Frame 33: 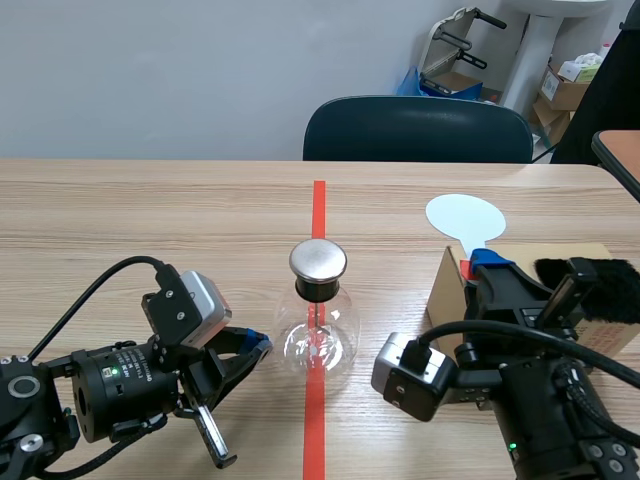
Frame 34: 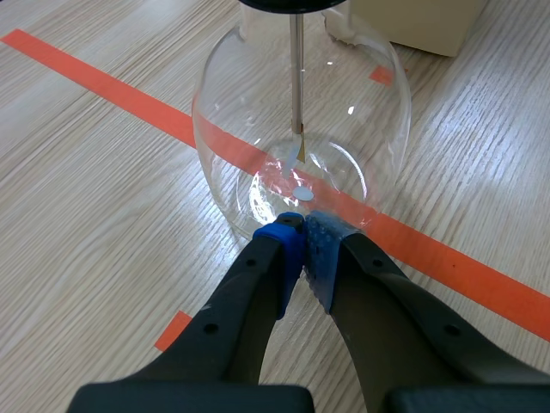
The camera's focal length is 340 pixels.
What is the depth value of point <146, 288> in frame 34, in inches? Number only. 7.0
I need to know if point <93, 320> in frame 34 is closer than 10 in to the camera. Yes
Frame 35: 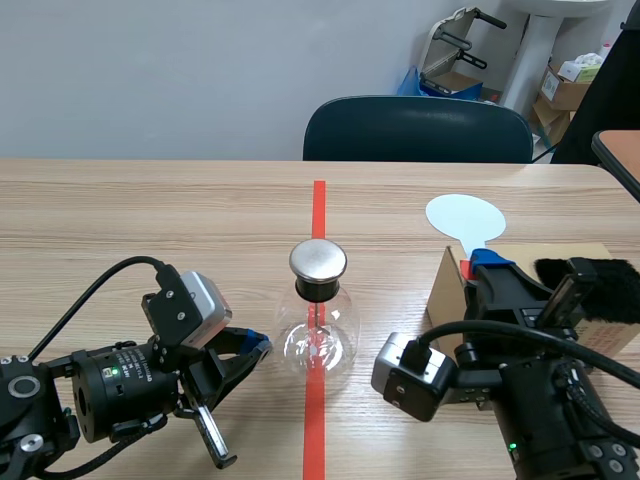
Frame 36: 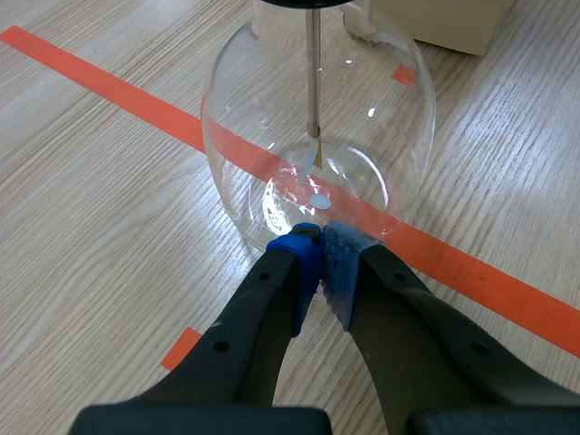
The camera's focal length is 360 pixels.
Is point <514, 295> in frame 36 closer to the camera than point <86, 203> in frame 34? Yes
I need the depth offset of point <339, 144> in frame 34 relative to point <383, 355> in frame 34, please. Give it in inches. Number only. 4.9
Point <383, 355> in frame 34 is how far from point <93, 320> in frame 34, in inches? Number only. 6.0
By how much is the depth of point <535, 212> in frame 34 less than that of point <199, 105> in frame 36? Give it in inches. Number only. 2.7
